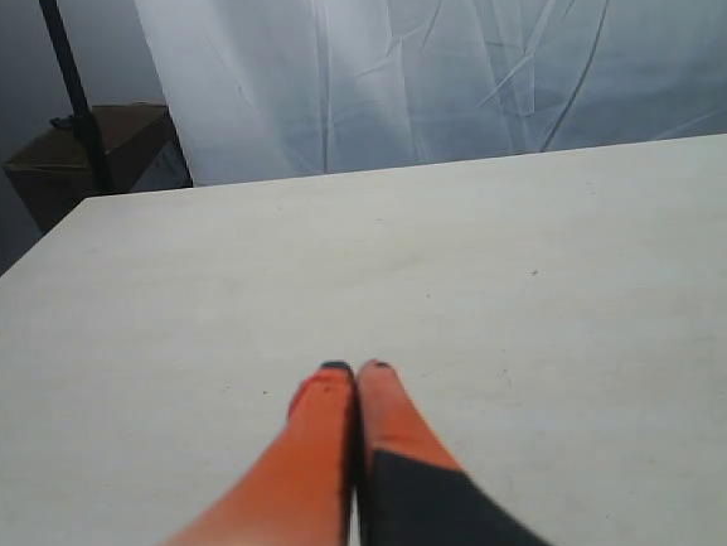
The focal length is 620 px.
Give the pixel coordinates of the dark pole.
(72, 78)
Give the pixel coordinates of a brown box.
(125, 153)
Estimate the camera's range to the surface at (416, 227). Roughly is fine. Don't use digits.
fifty-six centimetres
In this photo, does the surface at (287, 386) lie less than 20 centimetres from the point the shot was taken from? Reply YES or NO.
NO
